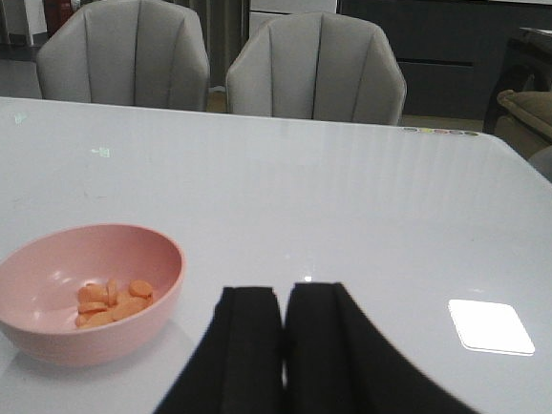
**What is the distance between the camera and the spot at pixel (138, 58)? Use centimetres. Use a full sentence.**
Looking through the camera, the spot at pixel (138, 58) is about 137.6 cm away.

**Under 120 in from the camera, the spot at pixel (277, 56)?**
Yes

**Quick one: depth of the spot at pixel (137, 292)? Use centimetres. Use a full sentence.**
The z-distance from the camera to the spot at pixel (137, 292) is 38.2 cm.

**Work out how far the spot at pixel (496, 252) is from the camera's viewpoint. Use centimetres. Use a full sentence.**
Seen from the camera, the spot at pixel (496, 252) lies at a depth of 51.6 cm.

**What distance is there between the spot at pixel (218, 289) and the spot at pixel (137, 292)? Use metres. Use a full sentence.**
In the real scene, the spot at pixel (218, 289) and the spot at pixel (137, 292) are separated by 0.073 m, point to point.

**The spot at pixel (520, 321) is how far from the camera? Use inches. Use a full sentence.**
The spot at pixel (520, 321) sits 16.3 in from the camera.

